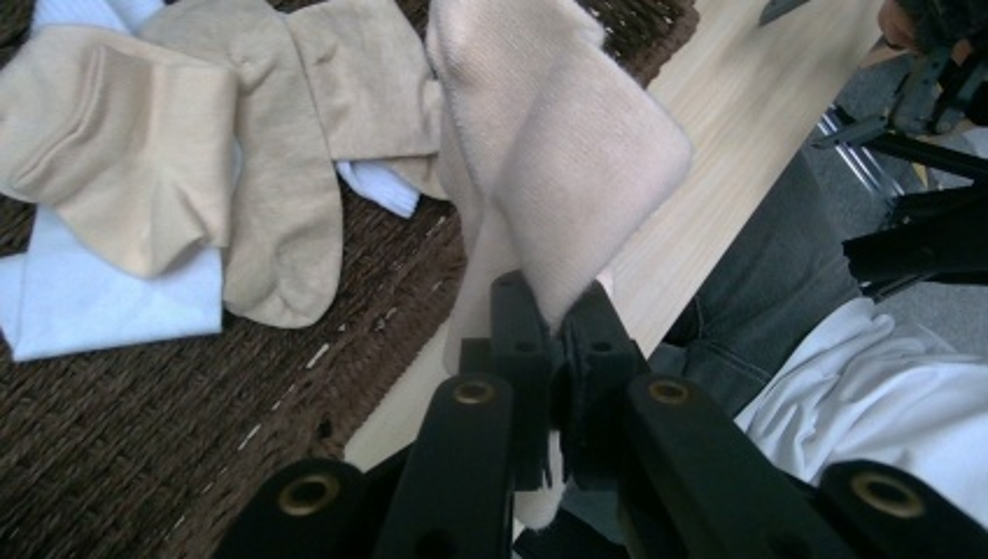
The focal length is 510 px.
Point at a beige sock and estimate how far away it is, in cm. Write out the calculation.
Pixel: (115, 105)
Endpoints: (113, 261), (118, 35)
Apparent size = sqrt((118 - 113)^2 + (261 - 35)^2) = 226 px
Physical size: about 9.9 cm
Distance from the camera = focal length * physical size / apparent size = 510 * 9.9 / 226 = 22.3 cm
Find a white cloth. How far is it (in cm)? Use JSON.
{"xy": [877, 397], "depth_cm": 38.8}
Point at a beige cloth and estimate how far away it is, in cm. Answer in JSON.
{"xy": [565, 147], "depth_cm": 9.6}
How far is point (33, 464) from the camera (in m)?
0.233
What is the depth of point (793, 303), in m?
0.476
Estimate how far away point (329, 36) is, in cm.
25.6
